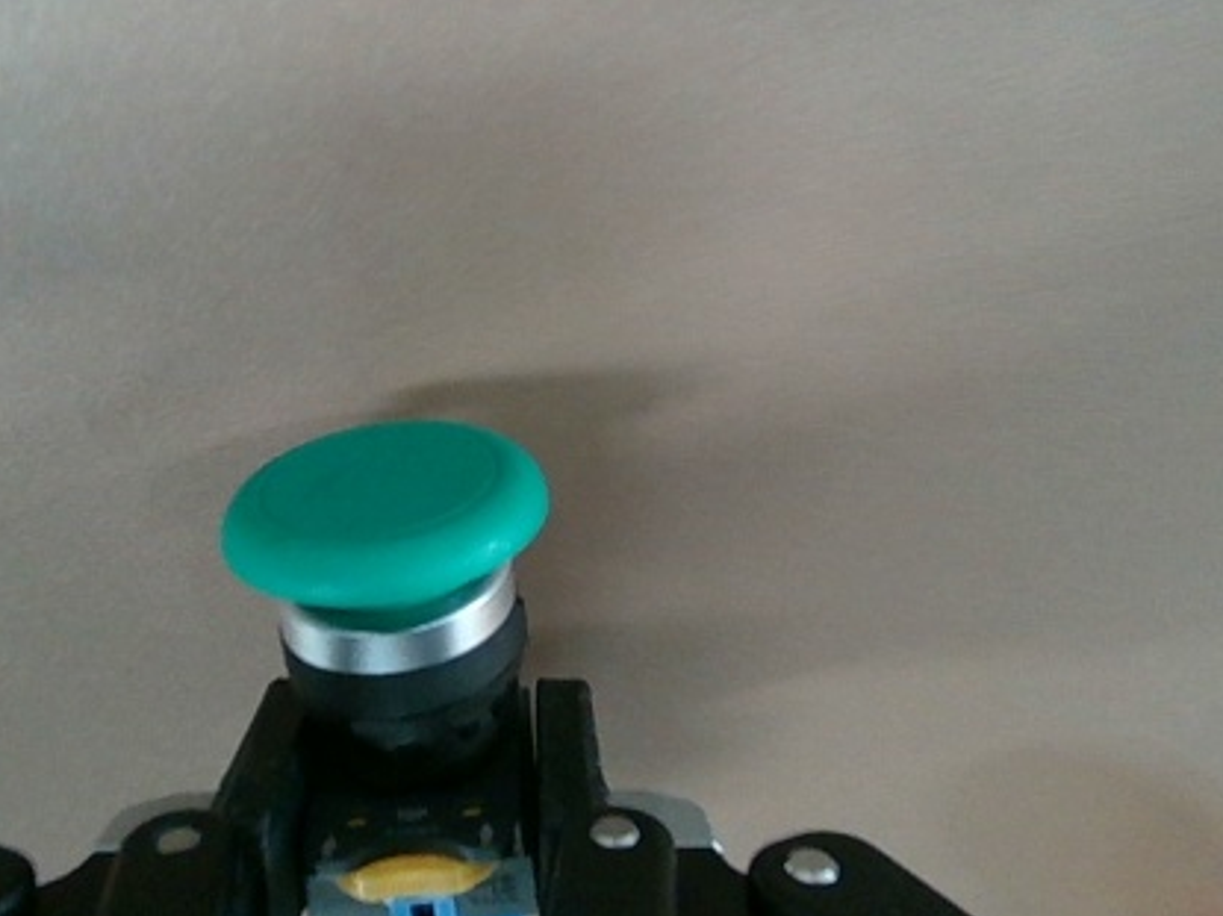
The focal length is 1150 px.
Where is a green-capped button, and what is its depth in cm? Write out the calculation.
Pixel: (384, 516)
Endpoints: (225, 516), (543, 516)
Size in the image = 543 − 225 = 318 px
Real size ≈ 3.7 cm
Distance from the camera = focal length × real size ÷ size in the image = 1150 × 3.7 ÷ 318 = 13.4 cm
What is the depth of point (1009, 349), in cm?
15.5
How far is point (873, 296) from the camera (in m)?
0.154
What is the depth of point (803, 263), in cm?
15.3
